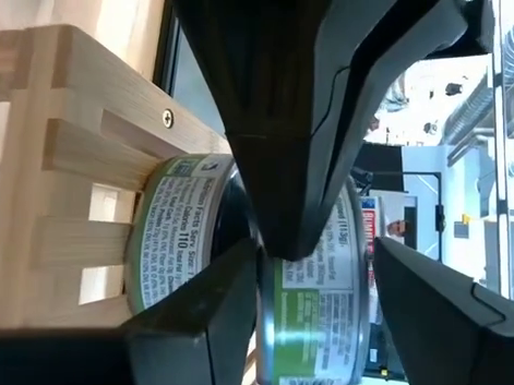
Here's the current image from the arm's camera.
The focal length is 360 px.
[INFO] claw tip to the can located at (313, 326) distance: 0.8 in
